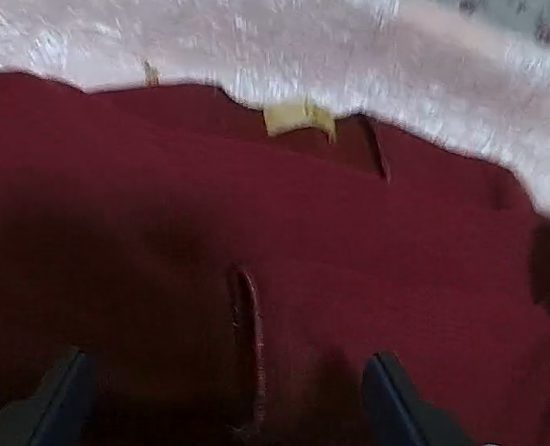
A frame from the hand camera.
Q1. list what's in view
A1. Dark red cloth, a yellowish tag, a shiny pale pink cover and two dark gripper fingers.

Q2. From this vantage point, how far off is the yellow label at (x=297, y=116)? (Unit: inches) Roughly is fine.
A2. 11 inches or so.

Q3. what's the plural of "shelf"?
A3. Shelves

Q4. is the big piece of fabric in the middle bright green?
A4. No, it's dark red.

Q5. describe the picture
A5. A dark red piece of fabric with folds and a yellowish tag lies on a shiny pale pink cover, with two dark gripper fingers at the bottom.

